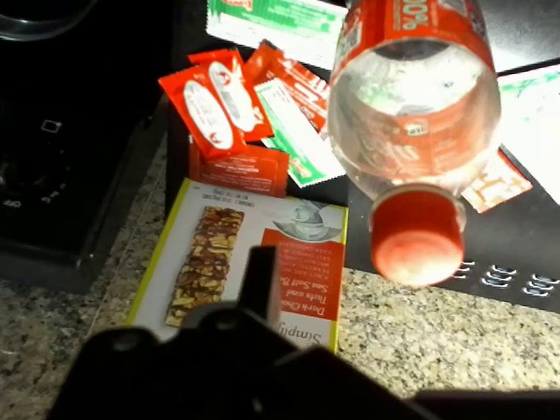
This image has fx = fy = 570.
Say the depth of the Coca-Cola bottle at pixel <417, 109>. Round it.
23 centimetres
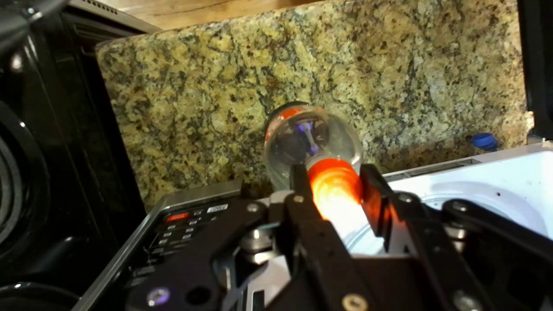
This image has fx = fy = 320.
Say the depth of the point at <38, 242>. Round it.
36 centimetres
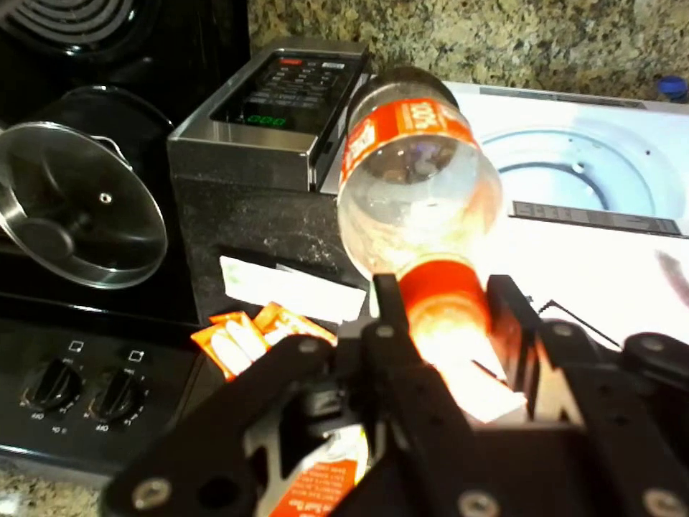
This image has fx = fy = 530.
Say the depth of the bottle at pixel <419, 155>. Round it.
19 centimetres
